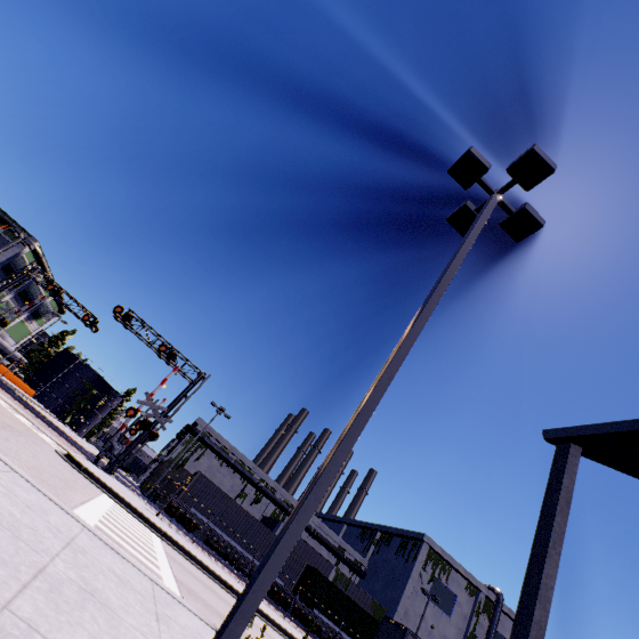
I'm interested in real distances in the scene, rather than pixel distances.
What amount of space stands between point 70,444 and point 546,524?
27.1 meters

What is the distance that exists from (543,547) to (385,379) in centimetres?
331

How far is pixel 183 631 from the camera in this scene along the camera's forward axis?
402 cm

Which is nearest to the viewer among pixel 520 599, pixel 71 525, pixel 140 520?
pixel 71 525

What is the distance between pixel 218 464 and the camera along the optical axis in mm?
47015

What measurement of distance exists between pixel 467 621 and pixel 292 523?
55.4 metres

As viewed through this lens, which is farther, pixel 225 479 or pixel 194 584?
pixel 225 479

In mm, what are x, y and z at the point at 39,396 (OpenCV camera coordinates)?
(-61498, 17145, 77584)

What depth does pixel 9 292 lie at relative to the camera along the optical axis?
52763mm

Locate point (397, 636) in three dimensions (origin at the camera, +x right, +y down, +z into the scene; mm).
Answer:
(4633, 19032, 21164)

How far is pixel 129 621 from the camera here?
3.10 meters

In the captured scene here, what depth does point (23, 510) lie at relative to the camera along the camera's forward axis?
3691mm

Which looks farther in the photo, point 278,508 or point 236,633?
point 278,508

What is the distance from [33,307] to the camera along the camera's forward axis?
60304 millimetres

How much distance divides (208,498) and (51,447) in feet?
57.4

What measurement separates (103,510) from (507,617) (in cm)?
5721

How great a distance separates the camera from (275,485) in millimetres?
48200

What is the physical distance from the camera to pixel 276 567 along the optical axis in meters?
3.82

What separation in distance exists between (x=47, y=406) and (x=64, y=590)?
95869 mm

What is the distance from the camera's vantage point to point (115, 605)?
321 centimetres

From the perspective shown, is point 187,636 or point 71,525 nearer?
point 187,636

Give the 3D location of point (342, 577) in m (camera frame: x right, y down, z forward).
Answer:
(2.59, 29.74, 40.61)

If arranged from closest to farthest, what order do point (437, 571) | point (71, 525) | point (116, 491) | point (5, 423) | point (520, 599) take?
1. point (71, 525)
2. point (520, 599)
3. point (5, 423)
4. point (116, 491)
5. point (437, 571)
